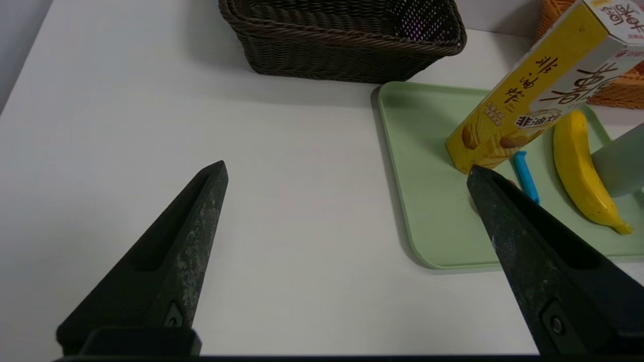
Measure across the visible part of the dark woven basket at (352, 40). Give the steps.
Real size ≈ 27.2 cm
Edge pixels: (240, 41), (465, 41)
Apparent size = 465 - 240 = 225 px
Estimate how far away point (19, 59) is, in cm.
38.8
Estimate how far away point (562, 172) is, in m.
0.442
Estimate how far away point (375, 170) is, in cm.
40.0
